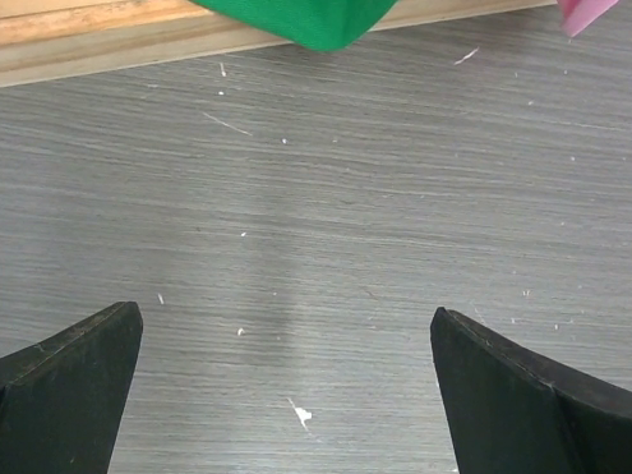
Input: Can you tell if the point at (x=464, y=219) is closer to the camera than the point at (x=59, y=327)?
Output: no
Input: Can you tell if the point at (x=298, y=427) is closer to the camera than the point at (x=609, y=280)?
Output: yes
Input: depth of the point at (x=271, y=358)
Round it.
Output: ~0.33 m
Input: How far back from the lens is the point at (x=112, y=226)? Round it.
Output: ~0.32 m
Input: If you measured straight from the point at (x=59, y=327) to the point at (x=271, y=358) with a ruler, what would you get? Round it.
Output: ~0.14 m
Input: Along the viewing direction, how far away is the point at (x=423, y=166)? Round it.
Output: ~0.37 m
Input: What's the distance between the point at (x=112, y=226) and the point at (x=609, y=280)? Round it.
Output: ~0.36 m
